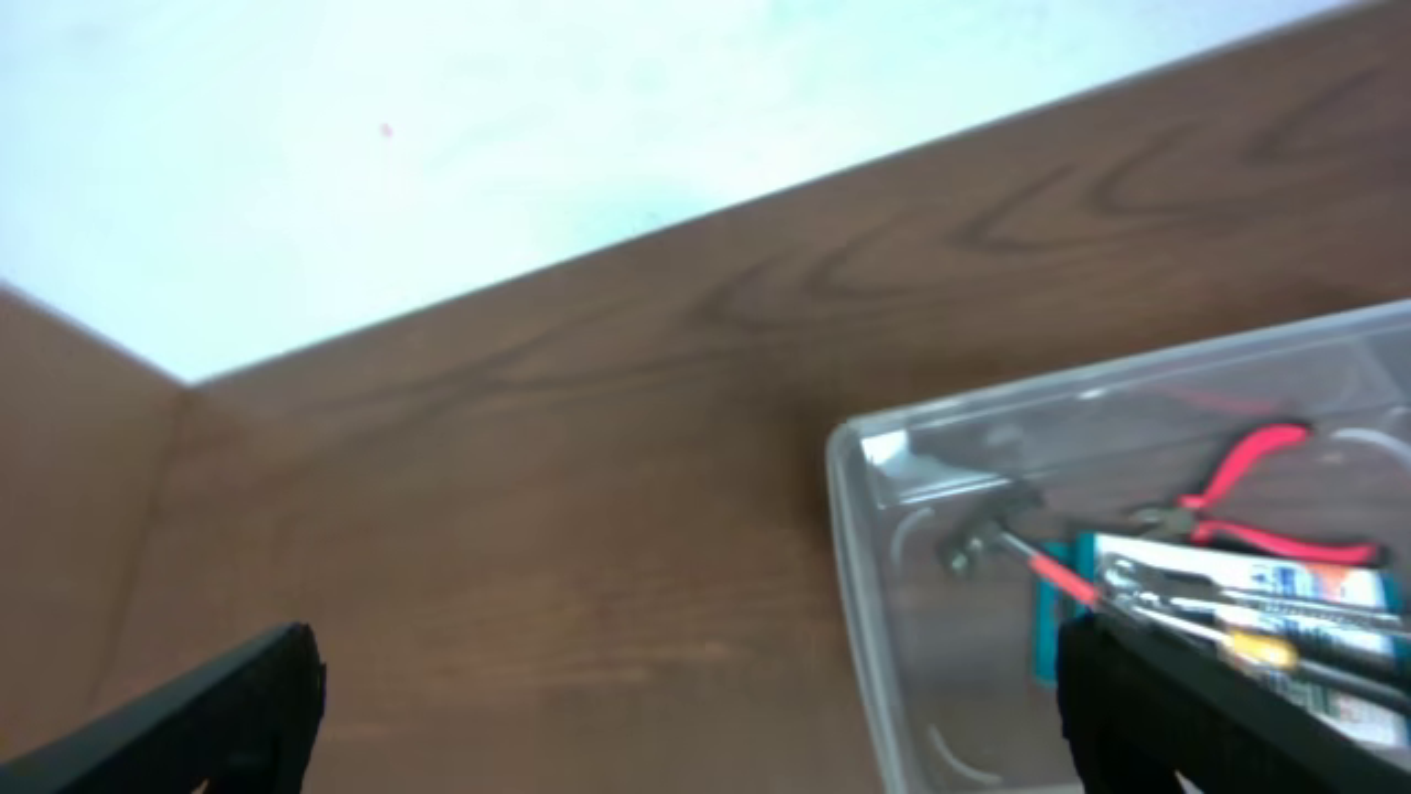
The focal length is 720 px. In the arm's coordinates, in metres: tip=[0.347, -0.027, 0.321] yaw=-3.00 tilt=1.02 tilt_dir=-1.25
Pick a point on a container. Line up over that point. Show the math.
Container: at (1110, 431)
Where the gripper would land: (876, 785)
Error right in the image ≈ 0.156 m
Error up in the image ≈ 0.184 m
Image right, in the arm's axes = (cos(yaw), sin(yaw)) = (cos(-3.00), sin(-3.00)) = (-0.990, -0.141)
Image up, in the arm's axes = (-sin(yaw), cos(yaw)) = (0.141, -0.990)
Move = error right · image right + error up · image up = 0.156 · (-0.990, -0.141) + 0.184 · (0.141, -0.990) = (-0.128, -0.204) m
Goal = tip + move = (0.347, -0.027) + (-0.128, -0.204) = (0.219, -0.231) m
Length of the move = √((-0.128)² + (-0.204)²) = 0.241 m
Lined up before moving (within 0.02 m)? 0.241 ≥ 0.02, so no
